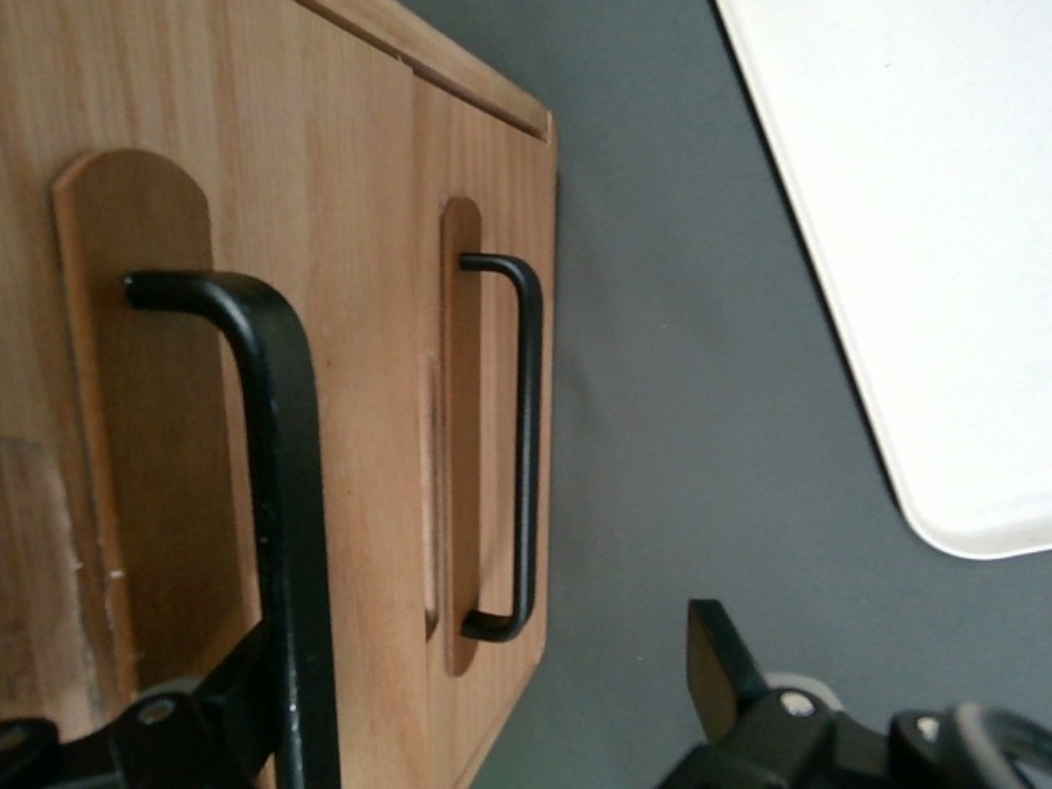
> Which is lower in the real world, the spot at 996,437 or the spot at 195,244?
The spot at 996,437
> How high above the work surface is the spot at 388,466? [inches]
Approximately 7.4 inches
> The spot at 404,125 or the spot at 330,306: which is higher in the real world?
The spot at 330,306
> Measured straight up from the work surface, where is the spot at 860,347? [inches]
Approximately 0.0 inches
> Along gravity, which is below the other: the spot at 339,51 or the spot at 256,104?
The spot at 339,51
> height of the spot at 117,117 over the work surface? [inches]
Approximately 10.7 inches
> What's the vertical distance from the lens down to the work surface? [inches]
Approximately 14.3 inches
